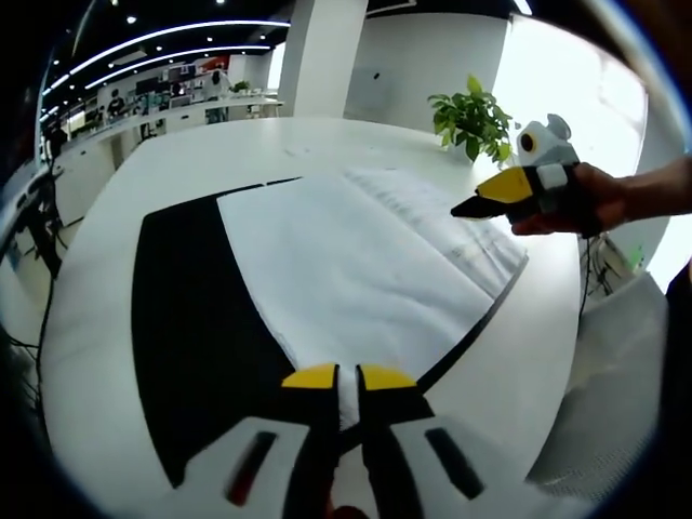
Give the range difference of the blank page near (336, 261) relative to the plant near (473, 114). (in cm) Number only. -44.8
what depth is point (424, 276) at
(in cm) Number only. 20.5
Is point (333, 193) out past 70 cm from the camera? No.
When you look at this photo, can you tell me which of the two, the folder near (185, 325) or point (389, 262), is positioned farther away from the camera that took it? point (389, 262)
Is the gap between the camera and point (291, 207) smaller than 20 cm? No.
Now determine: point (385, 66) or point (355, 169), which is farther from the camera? point (385, 66)
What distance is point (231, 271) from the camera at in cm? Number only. 17.7
